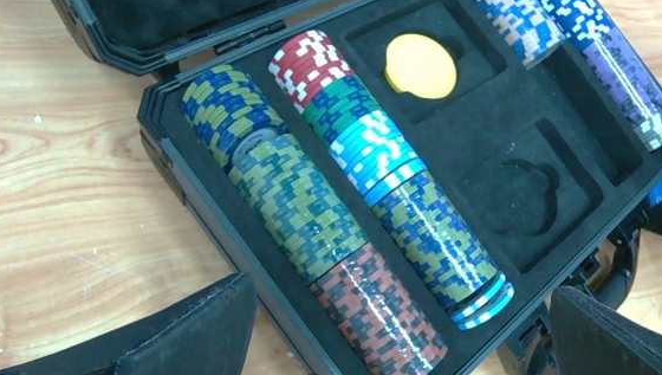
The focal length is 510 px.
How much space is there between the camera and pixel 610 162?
0.349m

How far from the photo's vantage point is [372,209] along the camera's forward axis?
0.267m

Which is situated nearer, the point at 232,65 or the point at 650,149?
the point at 232,65

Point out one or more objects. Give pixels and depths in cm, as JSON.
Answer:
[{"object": "yellow disc", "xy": [421, 66], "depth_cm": 32.5}]

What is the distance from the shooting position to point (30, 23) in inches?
12.44

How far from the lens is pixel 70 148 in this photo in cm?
29.6

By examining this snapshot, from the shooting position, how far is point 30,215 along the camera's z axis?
27.9 cm

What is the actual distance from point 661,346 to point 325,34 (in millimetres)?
253

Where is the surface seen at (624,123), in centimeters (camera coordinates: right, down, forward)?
(20.8, -4.6, 34.0)

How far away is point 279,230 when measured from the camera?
24.7 cm

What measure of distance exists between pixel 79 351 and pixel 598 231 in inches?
11.81

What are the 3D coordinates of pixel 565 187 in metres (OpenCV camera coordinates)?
(0.156, -0.001, 0.322)

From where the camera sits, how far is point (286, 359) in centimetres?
28.1

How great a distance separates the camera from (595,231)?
30.3 cm

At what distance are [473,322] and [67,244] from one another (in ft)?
0.693

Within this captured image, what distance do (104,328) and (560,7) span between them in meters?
0.350

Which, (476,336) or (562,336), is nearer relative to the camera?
(562,336)

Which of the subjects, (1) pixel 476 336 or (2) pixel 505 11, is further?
(2) pixel 505 11
